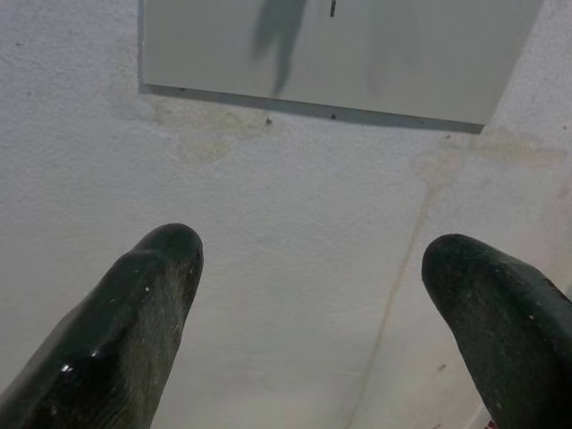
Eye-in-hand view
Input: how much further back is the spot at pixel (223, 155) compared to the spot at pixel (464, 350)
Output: By about 8 inches.
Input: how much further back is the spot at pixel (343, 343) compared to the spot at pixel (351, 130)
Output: By about 6 inches.
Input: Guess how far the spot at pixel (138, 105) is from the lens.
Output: It's about 10 inches away.
